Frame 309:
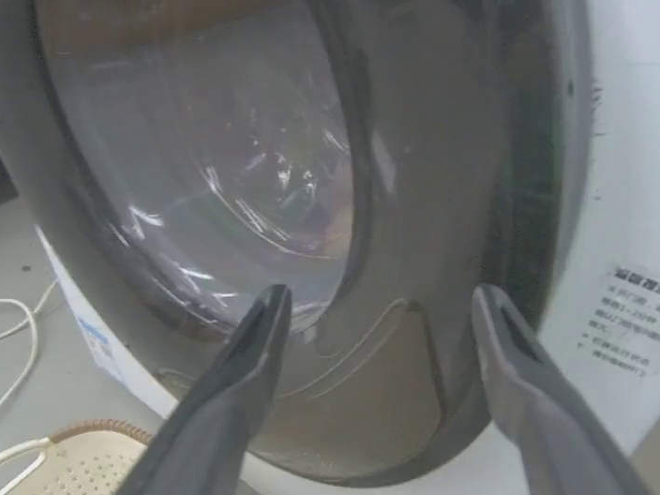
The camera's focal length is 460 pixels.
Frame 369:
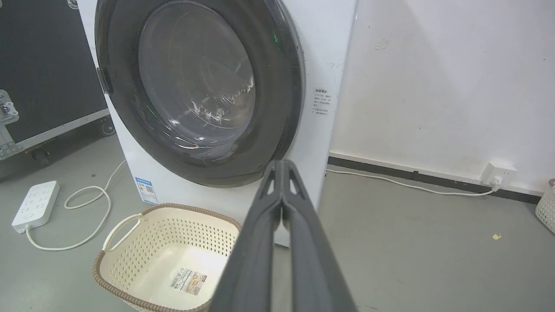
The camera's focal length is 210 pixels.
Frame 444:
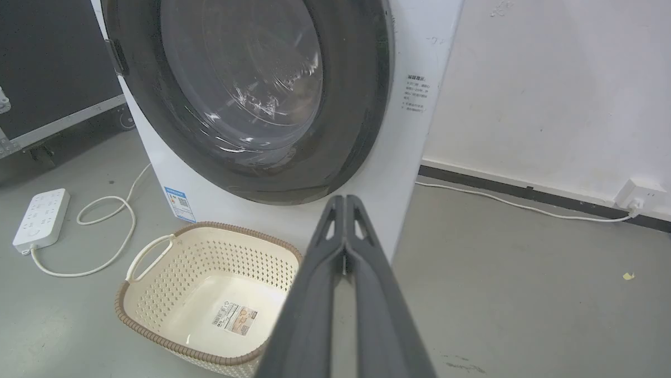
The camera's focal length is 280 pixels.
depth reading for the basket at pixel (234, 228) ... 58.3 centimetres
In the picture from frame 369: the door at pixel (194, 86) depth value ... 50.5 centimetres
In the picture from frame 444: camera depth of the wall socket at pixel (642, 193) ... 76.3 centimetres
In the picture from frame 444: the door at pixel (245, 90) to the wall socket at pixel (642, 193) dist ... 113.8 centimetres
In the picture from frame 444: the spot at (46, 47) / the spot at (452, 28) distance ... 124.6 centimetres
